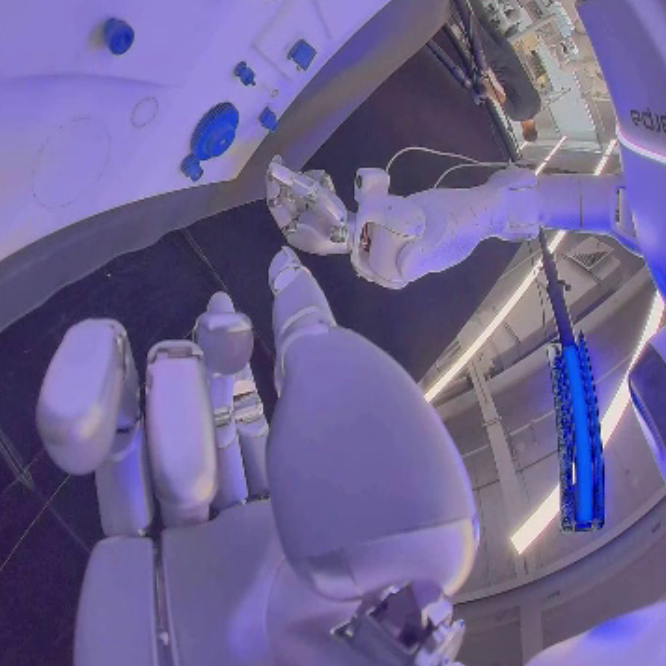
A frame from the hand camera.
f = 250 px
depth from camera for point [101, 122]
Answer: The camera is 98 mm from point [101, 122].
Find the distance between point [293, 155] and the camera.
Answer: The depth is 586 mm.
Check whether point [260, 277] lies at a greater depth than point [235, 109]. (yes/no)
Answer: yes
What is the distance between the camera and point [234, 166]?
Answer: Point [234, 166] sits about 360 mm away.
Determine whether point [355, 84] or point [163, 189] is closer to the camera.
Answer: Point [163, 189] is closer.
